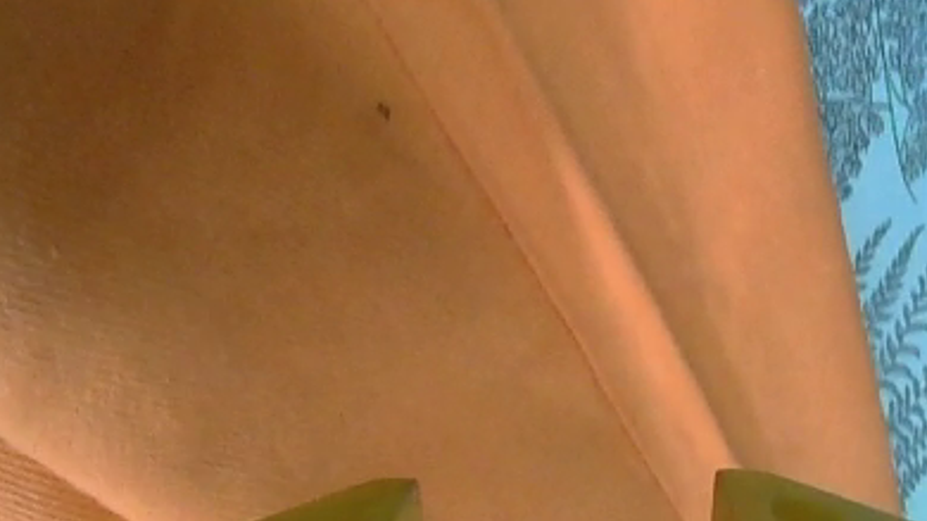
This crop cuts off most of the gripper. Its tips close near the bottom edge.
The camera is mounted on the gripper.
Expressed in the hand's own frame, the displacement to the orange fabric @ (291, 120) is 4.1 centimetres to the left, 1.8 centimetres up and 6.3 centimetres forward.
